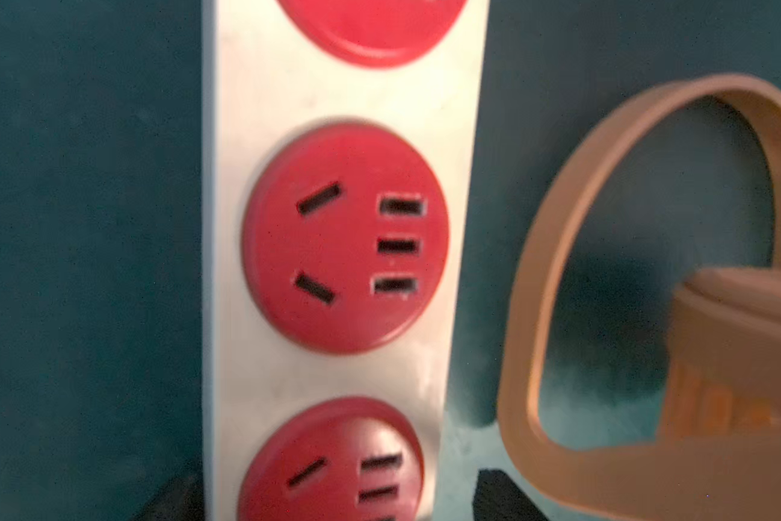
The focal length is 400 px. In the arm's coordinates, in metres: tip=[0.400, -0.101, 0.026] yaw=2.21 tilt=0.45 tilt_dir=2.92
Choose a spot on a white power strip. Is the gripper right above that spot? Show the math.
White power strip: pixel (277, 87)
Going straight down, the gripper lands at: (342, 460)
Gap right in the image ≈ -0.016 m
Gap up in the image ≈ 0.077 m
Image right, in the arm's axes = (cos(yaw), sin(yaw)) = (cos(2.21), sin(2.21)) = (-0.597, 0.803)
Image up, in the arm's axes = (-sin(yaw), cos(yaw)) = (-0.803, -0.597)
Move = gap right × image right + gap up × image up = -0.016 × (-0.597, 0.803) + 0.077 × (-0.803, -0.597) = (-0.052, -0.059) m
New position = tip + move = (0.400, -0.101) + (-0.052, -0.059) = (0.348, -0.160) m
Distance to move = √((-0.052)² + (-0.059)²) = 0.079 m
Lined up (within 0.02 m)? 0.079 ≥ 0.02, so no
